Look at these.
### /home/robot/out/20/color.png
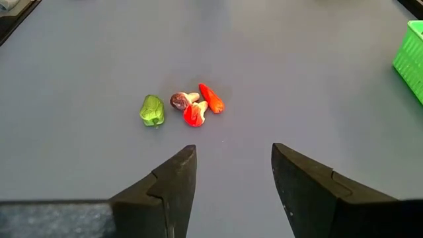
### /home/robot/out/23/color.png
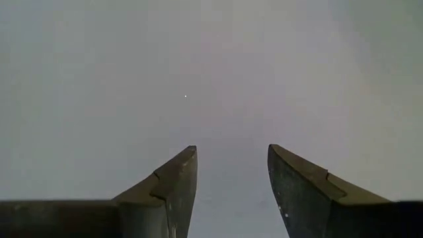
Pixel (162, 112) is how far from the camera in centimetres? 17.7 centimeters
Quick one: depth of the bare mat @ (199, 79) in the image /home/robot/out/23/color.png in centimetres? 17.7 centimeters
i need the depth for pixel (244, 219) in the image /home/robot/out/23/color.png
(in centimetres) 15.5 centimeters
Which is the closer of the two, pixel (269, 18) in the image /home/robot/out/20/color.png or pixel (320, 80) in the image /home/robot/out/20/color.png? pixel (320, 80) in the image /home/robot/out/20/color.png
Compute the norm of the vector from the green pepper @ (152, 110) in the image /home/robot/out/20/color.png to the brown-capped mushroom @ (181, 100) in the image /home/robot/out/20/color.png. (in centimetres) 3.5 centimeters
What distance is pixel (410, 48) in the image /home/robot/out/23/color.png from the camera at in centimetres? 16.0 centimeters
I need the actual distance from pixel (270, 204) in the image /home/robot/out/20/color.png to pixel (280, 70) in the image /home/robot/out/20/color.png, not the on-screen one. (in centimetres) 18.9 centimeters
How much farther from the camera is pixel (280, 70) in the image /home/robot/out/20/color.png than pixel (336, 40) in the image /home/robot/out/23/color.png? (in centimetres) 14.0 centimeters
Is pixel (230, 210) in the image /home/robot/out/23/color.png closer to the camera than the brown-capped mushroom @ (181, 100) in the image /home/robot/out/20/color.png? yes
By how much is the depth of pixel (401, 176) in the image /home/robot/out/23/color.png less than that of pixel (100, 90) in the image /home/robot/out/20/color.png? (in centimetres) 14.6 centimeters
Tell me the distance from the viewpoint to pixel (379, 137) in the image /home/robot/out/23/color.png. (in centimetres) 15.2 centimeters
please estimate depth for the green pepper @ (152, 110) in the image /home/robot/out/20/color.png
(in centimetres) 24.2 centimeters
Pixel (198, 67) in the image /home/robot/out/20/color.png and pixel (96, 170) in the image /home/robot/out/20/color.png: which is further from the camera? pixel (198, 67) in the image /home/robot/out/20/color.png
